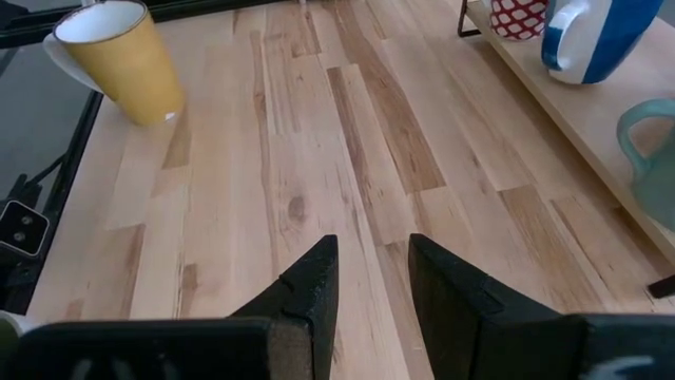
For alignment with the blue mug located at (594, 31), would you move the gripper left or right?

That's right.

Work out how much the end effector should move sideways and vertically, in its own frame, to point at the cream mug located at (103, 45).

Shift 25.4 centimeters left and 7.3 centimeters up.

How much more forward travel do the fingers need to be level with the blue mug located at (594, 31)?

It's 22.4 centimeters.

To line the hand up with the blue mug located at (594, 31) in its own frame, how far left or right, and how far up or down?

Shift 20.3 centimeters right and 8.2 centimeters up.

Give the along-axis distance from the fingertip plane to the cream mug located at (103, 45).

Around 27.6 centimeters forward.

